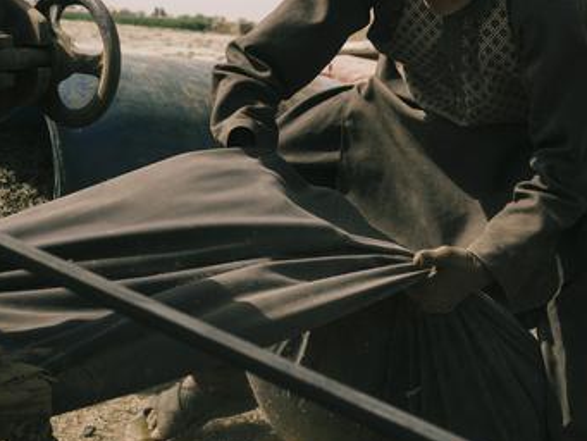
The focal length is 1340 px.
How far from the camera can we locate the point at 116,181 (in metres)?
2.85

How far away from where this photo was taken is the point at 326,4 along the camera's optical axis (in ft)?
10.4

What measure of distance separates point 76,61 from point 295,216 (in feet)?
2.32

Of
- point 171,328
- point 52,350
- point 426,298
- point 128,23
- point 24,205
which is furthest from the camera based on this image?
point 128,23

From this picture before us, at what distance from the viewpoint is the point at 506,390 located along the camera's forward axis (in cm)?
309

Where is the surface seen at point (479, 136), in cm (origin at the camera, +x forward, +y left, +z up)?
(325, -45, 20)

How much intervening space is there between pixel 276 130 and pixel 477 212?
0.52m

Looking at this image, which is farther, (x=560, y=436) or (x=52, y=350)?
(x=560, y=436)

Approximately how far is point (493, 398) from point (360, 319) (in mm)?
350

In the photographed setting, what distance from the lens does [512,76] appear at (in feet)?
10.2

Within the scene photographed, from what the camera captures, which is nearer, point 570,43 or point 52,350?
point 52,350

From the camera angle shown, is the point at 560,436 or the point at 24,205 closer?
the point at 560,436

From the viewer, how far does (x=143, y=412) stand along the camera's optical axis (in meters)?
3.81

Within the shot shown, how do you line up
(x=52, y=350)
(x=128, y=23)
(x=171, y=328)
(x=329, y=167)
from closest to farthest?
(x=171, y=328) → (x=52, y=350) → (x=329, y=167) → (x=128, y=23)

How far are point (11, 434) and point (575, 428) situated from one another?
4.99 ft

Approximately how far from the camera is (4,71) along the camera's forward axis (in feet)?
6.63

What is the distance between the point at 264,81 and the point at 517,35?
600 millimetres

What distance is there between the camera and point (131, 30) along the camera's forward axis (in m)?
12.9

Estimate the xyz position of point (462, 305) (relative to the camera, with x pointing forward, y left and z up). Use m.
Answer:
(3.08, -0.39, -0.20)

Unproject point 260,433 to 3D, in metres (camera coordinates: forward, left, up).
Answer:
(3.88, 0.09, -0.61)

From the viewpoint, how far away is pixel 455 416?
9.98 ft

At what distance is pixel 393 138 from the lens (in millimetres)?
3339

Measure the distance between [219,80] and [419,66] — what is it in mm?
491
